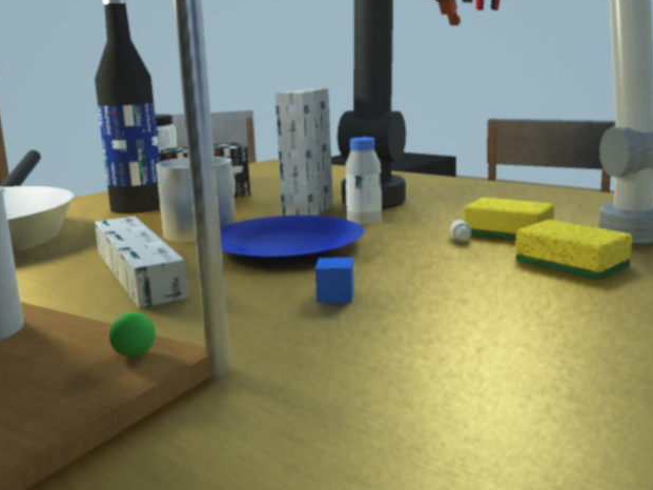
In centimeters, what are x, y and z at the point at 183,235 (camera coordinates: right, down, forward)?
(-16.8, -1.2, 80.3)

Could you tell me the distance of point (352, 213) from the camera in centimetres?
85.5

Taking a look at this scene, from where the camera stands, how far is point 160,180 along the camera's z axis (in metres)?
0.80

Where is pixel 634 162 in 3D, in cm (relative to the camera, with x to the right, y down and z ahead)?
(31.7, -8.5, 69.5)

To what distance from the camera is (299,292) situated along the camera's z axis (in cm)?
61.9

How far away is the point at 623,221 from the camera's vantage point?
0.71 meters

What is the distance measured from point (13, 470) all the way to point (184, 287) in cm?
27.8

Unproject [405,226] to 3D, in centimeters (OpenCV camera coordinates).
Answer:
(9.6, -2.3, 83.3)

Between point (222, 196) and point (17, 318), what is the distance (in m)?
0.33

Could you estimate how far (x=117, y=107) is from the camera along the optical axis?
92.3cm

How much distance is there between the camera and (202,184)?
429mm

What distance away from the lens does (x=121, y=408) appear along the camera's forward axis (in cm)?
40.1

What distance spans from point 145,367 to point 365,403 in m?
0.14

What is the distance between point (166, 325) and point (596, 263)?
1.254ft

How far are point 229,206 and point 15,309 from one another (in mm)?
342

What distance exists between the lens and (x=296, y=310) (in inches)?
22.68

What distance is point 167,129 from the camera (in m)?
1.06
